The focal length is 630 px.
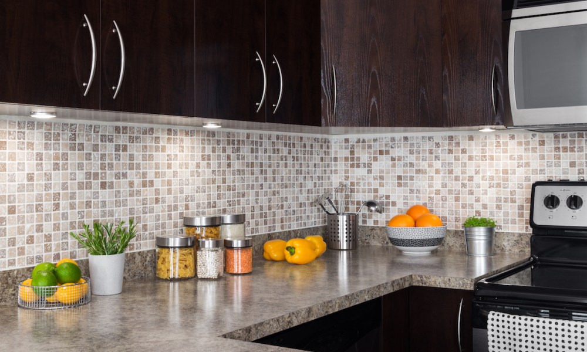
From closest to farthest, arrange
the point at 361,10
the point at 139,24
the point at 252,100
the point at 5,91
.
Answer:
1. the point at 5,91
2. the point at 139,24
3. the point at 252,100
4. the point at 361,10

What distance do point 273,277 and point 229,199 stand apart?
55cm

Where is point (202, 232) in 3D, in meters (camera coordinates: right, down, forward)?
(-0.35, 0.21, 2.42)

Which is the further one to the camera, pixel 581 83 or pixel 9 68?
pixel 581 83

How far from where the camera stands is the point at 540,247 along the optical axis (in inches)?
108

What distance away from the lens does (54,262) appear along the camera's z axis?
2.02 metres

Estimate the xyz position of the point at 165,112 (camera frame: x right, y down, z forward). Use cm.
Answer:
(-39, -19, 193)

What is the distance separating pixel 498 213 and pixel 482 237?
8.2 inches

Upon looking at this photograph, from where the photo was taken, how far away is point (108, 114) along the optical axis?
6.15ft

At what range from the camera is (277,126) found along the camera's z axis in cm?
250

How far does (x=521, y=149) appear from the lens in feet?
9.36

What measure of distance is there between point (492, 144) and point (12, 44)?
7.00ft

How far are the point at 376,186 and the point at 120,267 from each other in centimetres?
159

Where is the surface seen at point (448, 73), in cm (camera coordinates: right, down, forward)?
(65, -43, 264)

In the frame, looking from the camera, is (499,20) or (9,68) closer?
(9,68)

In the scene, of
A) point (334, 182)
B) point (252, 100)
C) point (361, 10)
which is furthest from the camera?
point (334, 182)

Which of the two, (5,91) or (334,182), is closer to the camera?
(5,91)

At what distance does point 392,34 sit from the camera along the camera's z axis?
2660 millimetres

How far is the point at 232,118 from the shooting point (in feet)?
7.09

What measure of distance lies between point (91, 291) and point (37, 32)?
828mm

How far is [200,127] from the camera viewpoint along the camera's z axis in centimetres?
253

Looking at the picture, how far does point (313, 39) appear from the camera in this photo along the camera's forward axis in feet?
8.57

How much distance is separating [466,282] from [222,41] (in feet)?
3.95
